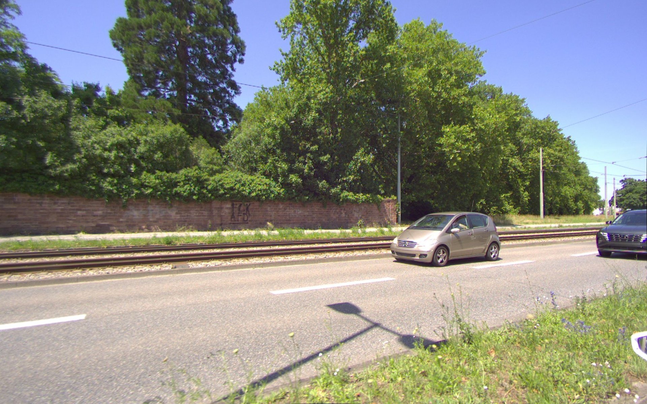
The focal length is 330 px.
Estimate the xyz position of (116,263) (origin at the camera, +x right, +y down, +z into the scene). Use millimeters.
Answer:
(-5252, 1425, 8334)

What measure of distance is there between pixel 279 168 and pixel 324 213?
5004 millimetres

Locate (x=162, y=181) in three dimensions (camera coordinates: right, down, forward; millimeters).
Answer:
(-9627, -1268, 19589)

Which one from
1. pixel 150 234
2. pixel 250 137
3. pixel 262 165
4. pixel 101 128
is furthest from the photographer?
pixel 250 137

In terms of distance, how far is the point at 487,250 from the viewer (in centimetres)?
1094

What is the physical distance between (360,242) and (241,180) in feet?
34.9

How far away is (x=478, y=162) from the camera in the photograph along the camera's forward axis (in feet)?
116

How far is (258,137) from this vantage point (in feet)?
80.4

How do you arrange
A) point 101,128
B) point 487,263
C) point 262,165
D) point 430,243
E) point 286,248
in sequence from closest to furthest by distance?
point 487,263 < point 430,243 < point 286,248 < point 101,128 < point 262,165

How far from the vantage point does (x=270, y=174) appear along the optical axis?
23.2 m

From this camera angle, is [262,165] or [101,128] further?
[262,165]

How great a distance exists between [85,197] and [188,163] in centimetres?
585

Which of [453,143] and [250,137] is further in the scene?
[453,143]

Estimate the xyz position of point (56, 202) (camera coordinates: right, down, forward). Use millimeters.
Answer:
(-14264, -74, 17559)

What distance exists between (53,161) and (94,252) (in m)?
9.95

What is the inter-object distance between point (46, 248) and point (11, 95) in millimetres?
10579

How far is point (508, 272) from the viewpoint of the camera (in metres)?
7.72

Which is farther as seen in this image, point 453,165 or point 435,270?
point 453,165

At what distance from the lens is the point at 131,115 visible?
888 inches

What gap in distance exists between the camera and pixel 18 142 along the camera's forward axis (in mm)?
16376

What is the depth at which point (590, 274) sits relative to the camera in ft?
25.0

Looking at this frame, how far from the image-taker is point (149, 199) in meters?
19.6

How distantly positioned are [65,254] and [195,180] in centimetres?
1068
